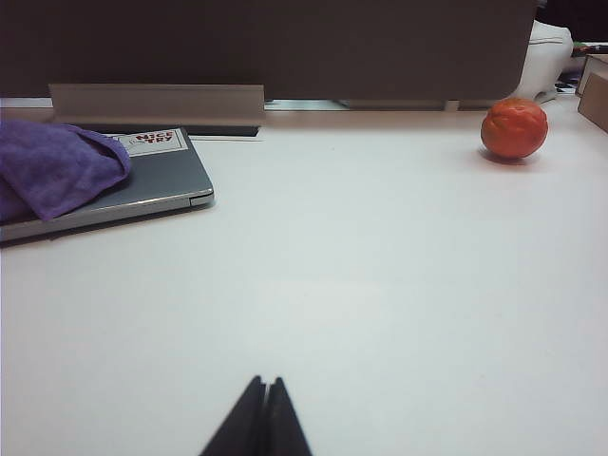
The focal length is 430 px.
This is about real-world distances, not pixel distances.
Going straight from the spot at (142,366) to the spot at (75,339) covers 6cm.
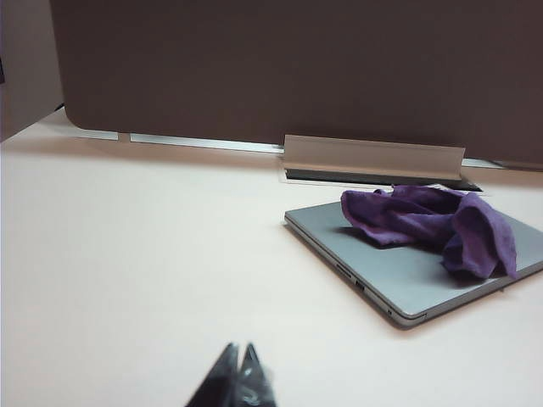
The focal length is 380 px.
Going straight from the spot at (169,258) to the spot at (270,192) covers 24cm.
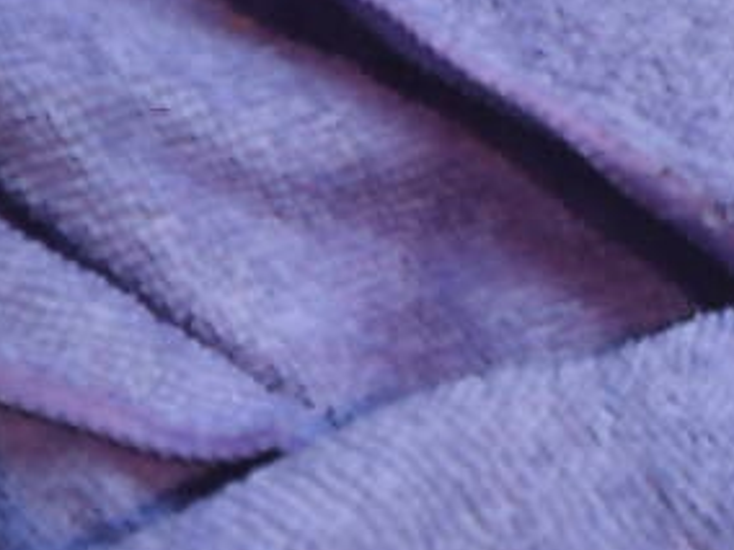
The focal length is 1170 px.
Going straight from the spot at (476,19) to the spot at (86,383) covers 7cm.
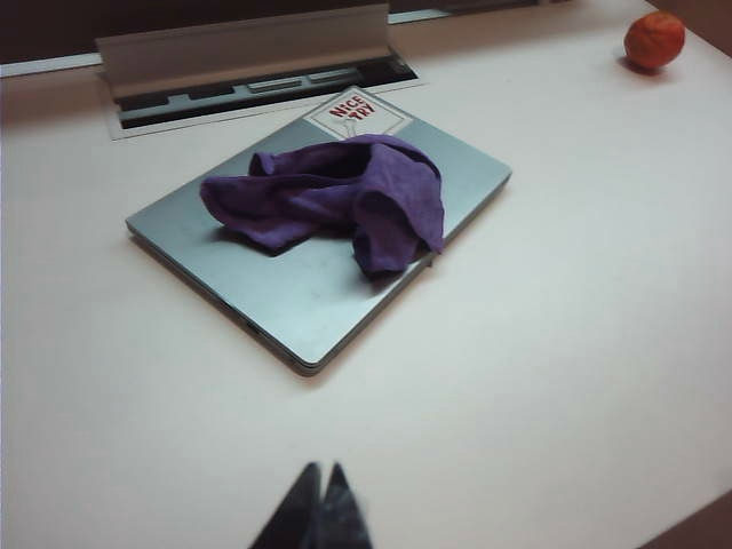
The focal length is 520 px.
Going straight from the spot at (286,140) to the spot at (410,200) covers 19cm.
